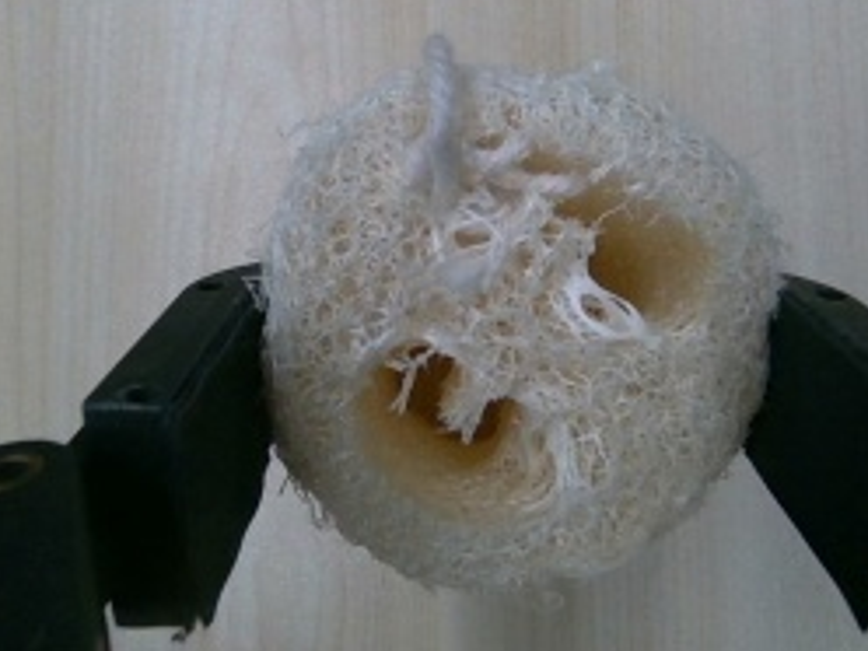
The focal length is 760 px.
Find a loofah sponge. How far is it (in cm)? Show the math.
Position in the image: (523, 257)
Edge pixels: (462, 586), (562, 74)
Span in pixels = √((562 - 462)² + (586 - 74)²) = 522 px
True span ≈ 5.0 cm
Depth = focal length × true span / span in pixels = 760 × 5.0 / 522 = 7.3 cm
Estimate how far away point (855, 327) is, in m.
0.075
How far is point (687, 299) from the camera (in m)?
0.072
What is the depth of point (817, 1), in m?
0.162
